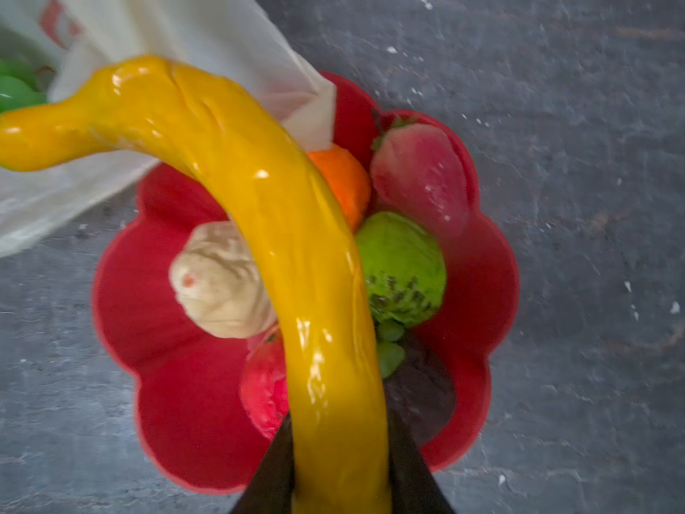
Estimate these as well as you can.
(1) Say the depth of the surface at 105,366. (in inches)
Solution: roughly 8.3 inches
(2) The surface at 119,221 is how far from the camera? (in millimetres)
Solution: roughly 220 millimetres
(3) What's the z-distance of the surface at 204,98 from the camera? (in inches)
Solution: roughly 2.8 inches
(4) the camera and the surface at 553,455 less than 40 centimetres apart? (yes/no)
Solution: yes
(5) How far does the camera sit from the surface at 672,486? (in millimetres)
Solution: roughly 237 millimetres
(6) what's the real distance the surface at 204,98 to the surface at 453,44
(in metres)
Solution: roughly 0.263 metres
